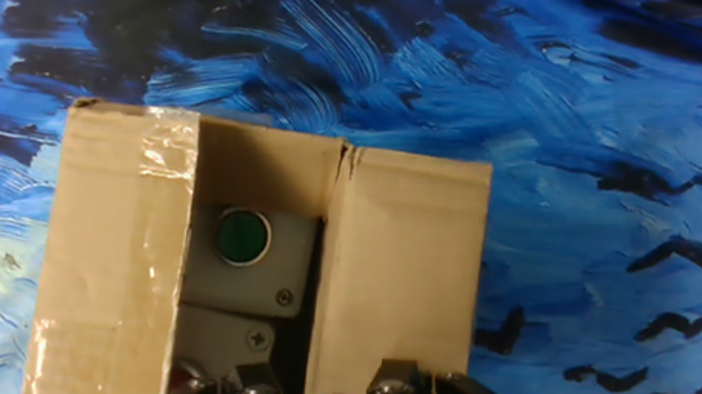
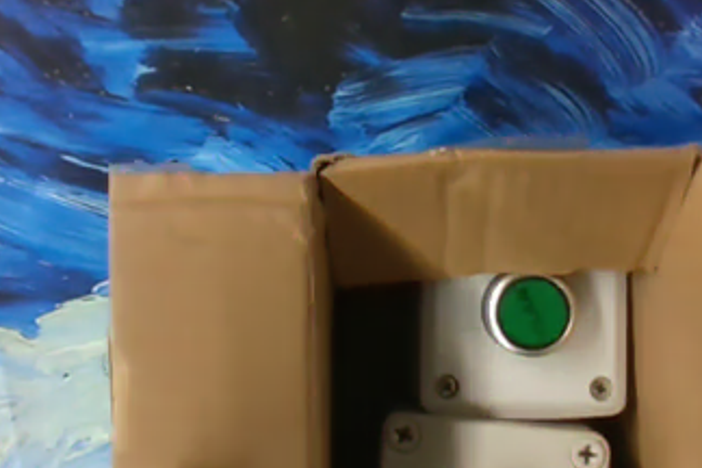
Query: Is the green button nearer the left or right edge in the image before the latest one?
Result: left
